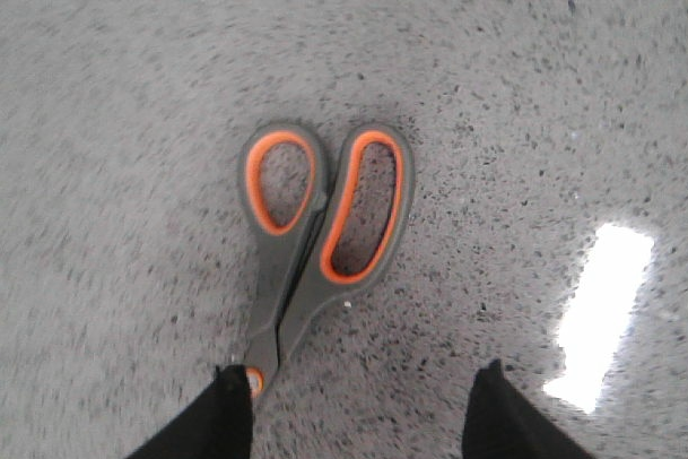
<question>Hey, can you tell whether the handle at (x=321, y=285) is left or right of the gripper in this picture?</question>
<answer>left</answer>
<question>To line up with the scissors, should the gripper head left or head right?</question>
<answer>left</answer>
